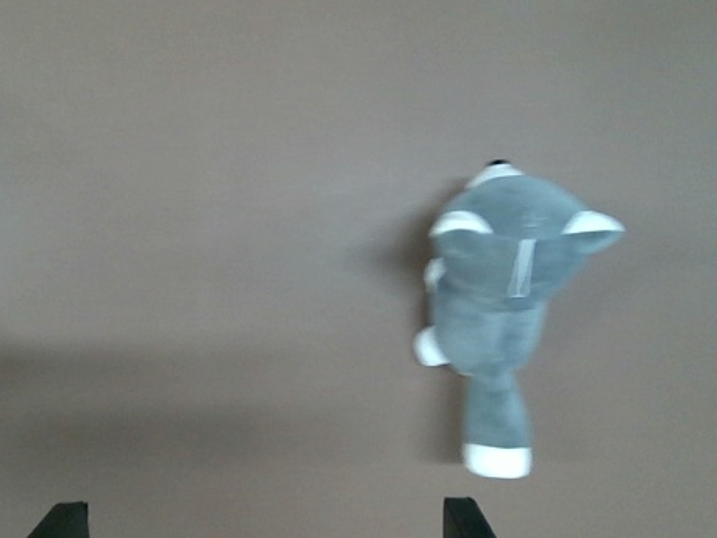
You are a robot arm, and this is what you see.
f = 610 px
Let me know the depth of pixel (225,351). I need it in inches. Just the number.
24.1
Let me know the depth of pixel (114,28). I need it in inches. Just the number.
23.7
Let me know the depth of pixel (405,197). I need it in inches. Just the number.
24.5
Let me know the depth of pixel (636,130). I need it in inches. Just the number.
25.1
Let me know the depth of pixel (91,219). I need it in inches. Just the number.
23.7
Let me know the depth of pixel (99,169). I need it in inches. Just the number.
23.7
